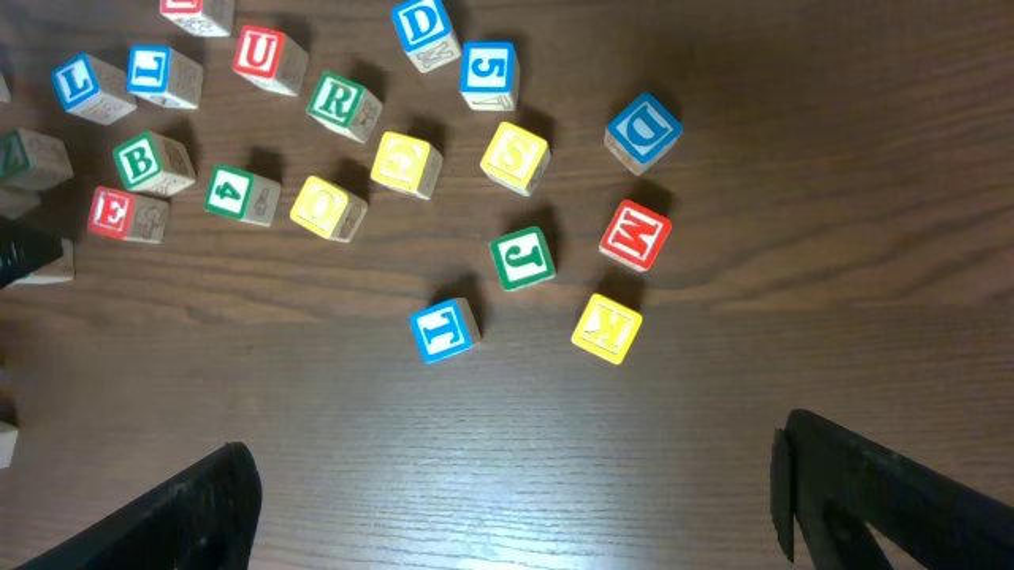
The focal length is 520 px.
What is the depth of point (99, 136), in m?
0.369
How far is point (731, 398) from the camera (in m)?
0.299
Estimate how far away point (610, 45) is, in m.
0.314
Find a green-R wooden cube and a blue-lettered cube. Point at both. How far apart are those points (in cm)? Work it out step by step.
Green-R wooden cube: pixel (523, 258), depth ≈ 28.9 cm
Blue-lettered cube: pixel (645, 129), depth ≈ 28.0 cm
Offset in the image plane ≈ 9.7 cm
Depth offset = 28.9 - 28.0 = 0.9 cm
Straight-line distance = sqrt(offset in the image plane^2 + depth offset^2) = sqrt(9.7^2 + 0.9^2) = 9.7 cm
